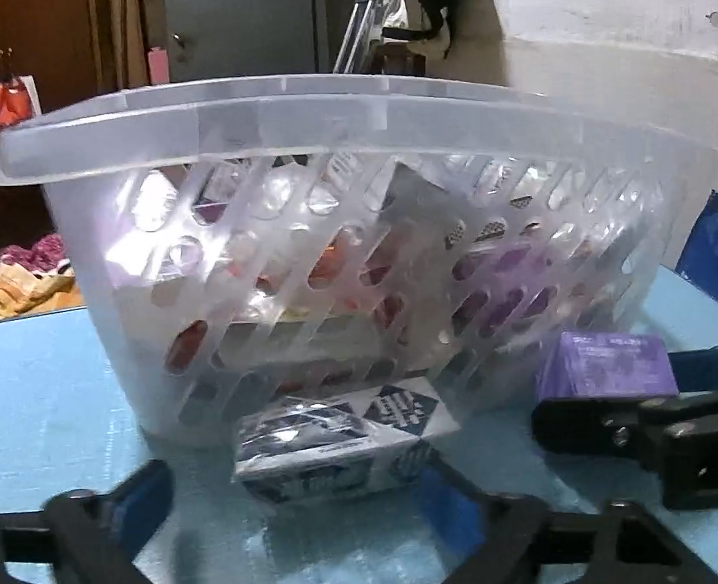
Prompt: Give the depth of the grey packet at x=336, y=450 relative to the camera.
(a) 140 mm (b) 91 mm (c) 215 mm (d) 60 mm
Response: (a)

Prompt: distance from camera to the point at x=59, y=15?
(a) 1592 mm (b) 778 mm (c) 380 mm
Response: (a)

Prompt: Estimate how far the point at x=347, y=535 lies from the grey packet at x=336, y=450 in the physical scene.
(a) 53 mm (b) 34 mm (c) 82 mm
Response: (b)

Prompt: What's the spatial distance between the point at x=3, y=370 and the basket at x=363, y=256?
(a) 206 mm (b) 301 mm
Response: (a)

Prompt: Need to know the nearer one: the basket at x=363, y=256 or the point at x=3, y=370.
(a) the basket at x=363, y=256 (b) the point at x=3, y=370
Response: (a)

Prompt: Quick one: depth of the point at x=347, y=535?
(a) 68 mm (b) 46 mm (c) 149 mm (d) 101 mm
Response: (c)

